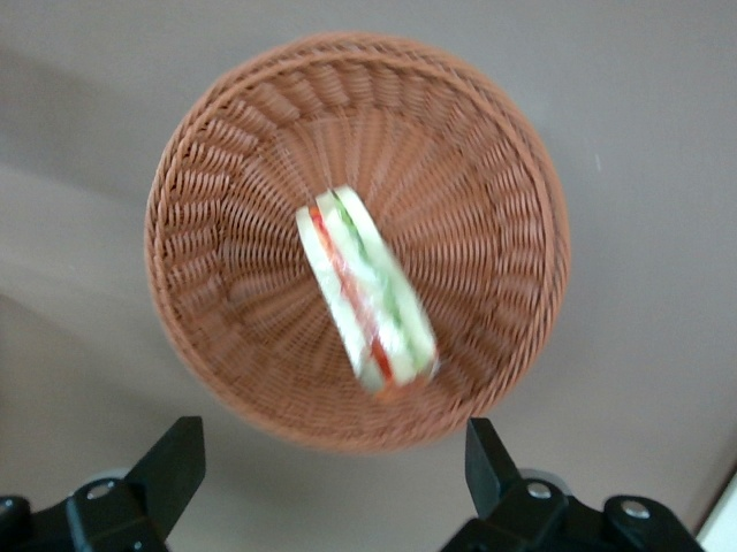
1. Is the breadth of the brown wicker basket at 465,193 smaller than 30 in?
yes
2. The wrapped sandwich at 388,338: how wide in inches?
2.0
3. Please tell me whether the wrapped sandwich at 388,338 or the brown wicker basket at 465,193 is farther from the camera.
brown wicker basket
